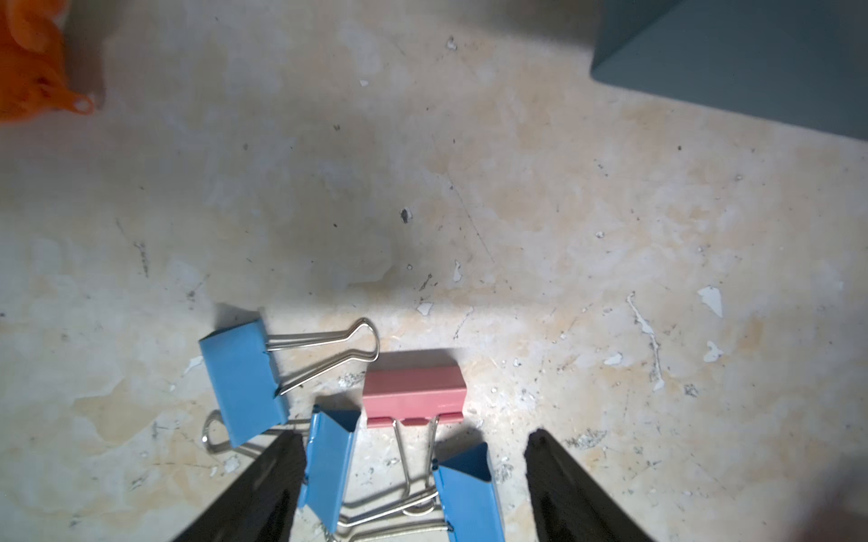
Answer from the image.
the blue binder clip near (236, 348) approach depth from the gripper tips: 5.2 cm.
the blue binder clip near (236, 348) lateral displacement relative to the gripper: 8.8 cm left.
